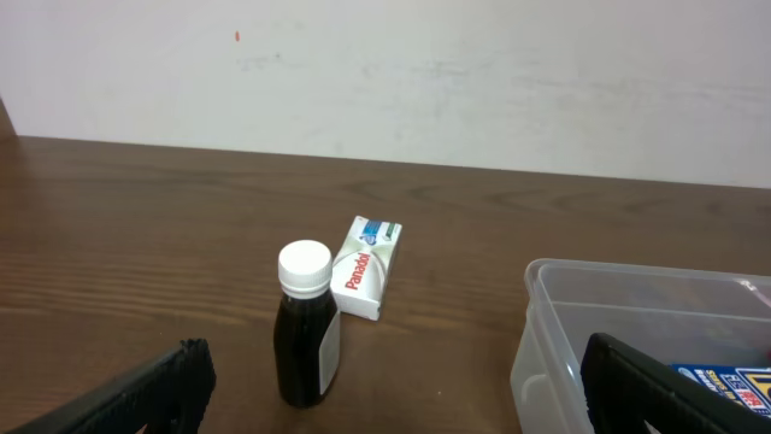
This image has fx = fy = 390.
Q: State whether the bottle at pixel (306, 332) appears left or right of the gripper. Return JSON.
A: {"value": "left"}
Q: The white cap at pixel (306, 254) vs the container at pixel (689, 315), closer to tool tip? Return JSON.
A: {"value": "white cap"}
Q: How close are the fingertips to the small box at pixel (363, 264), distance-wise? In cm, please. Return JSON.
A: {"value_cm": 25.3}
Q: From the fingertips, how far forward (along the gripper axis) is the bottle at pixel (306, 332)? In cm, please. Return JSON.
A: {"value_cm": 10.1}
